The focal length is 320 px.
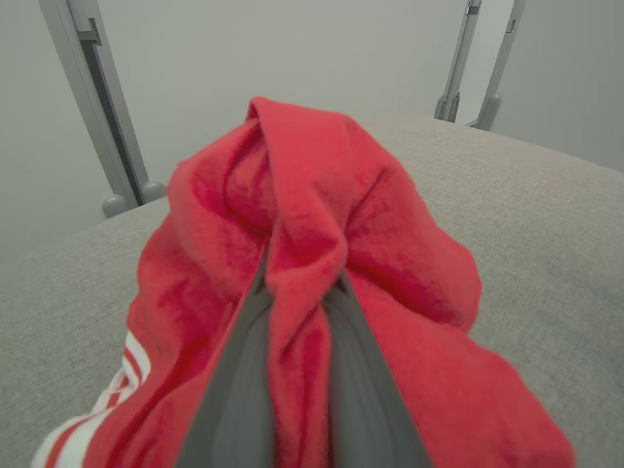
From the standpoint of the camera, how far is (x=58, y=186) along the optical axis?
470 millimetres

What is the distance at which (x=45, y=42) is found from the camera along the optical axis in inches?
14.94

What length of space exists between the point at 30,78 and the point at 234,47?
304mm

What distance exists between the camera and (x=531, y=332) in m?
0.193

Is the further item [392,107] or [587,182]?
[392,107]

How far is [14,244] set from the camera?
46.7 centimetres

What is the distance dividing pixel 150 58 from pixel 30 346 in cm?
45.4

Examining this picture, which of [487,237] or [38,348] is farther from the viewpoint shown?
[487,237]

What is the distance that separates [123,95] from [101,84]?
31mm

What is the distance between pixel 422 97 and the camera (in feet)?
3.219

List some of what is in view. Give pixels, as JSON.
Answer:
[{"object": "garment", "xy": [413, 273]}]

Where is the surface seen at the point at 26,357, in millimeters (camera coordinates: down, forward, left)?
(68, 166, 156)

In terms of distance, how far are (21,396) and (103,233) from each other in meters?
0.140

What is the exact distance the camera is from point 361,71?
2.502 feet

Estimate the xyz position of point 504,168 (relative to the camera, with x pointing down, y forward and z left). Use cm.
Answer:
(-7.6, 36.4, -22.2)

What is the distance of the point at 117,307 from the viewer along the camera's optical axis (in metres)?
0.194

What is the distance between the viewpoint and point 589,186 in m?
0.348

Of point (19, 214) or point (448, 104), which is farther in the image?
point (448, 104)
